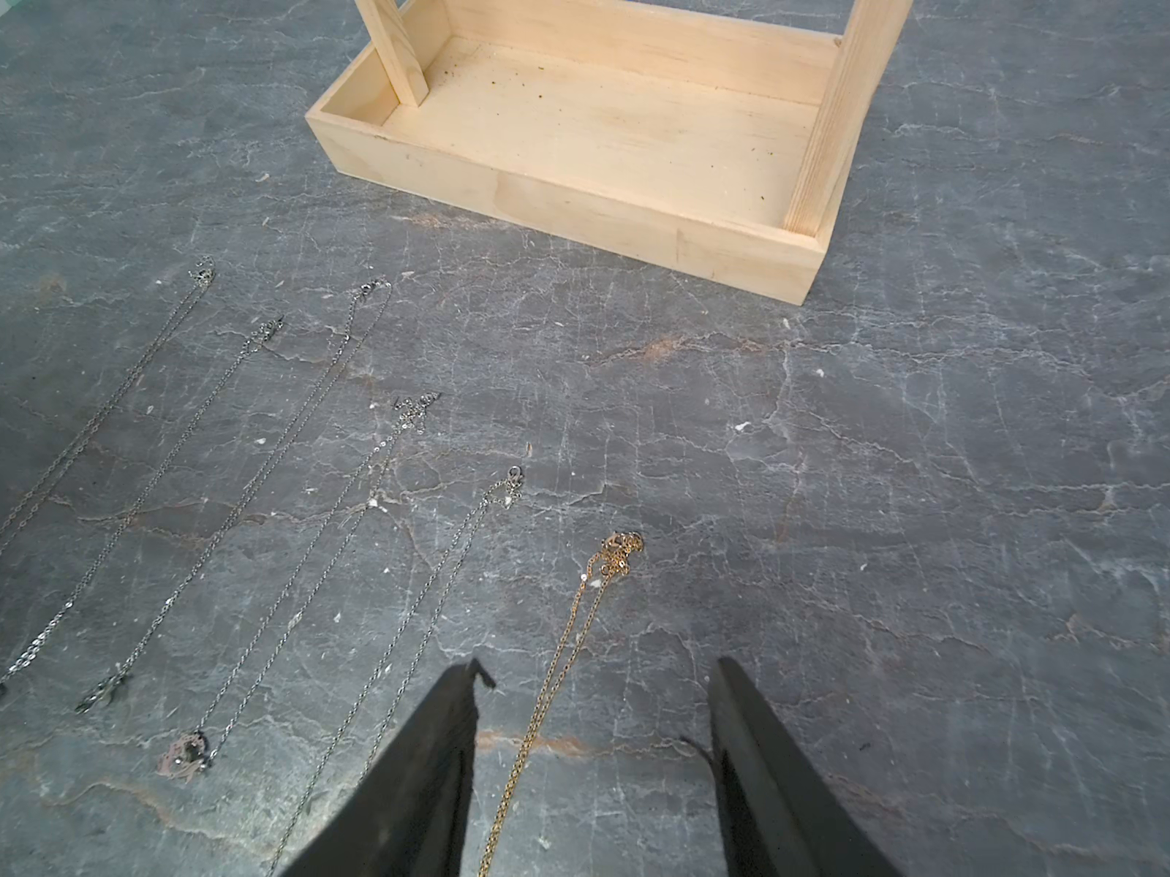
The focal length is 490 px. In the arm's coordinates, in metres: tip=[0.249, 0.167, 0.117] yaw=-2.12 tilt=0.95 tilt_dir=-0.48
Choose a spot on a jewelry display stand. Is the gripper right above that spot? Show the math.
Jewelry display stand: pixel (653, 132)
Where the gripper would land: (617, 704)
Gap right in the picture: about 0.027 m
Gap up in the picture: about 0.304 m
Picture right, in the arm's axes = (cos(yaw), sin(yaw)) = (cos(-2.12), sin(-2.12)) = (-0.522, -0.853)
Picture up, in the arm's axes = (-sin(yaw), cos(yaw)) = (0.853, -0.522)
Move = gap right * picture right + gap up * picture up = 0.027 * (-0.522, -0.853) + 0.304 * (0.853, -0.522) = (0.245, -0.182) m
Target = tip + move = (0.249, 0.167) + (0.245, -0.182) = (0.494, -0.015) m
Length of the move = sqrt(0.245^2 + (-0.182)^2) = 0.305 m
Lined up (within 0.02 m)? 0.305 >= 0.02, so no
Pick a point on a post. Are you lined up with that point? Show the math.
Post: pixel (843, 96)
Where the gripper would land: (617, 704)
Gap right in the picture: about 0.092 m
Gap up in the picture: about 0.190 m
Picture right, in the arm's axes = (cos(yaw), sin(yaw)) = (cos(-2.12), sin(-2.12)) = (-0.522, -0.853)
Picture up, in the arm's axes = (-sin(yaw), cos(yaw)) = (0.853, -0.522)
Move = gap right * picture right + gap up * picture up = 0.092 * (-0.522, -0.853) + 0.190 * (0.853, -0.522) = (0.114, -0.178) m
Target = tip + move = (0.249, 0.167) + (0.114, -0.178) = (0.363, -0.011) m
Length of the move = sqrt(0.114^2 + (-0.178)^2) = 0.211 m
Lined up (within 0.02 m)? 0.211 >= 0.02, so no
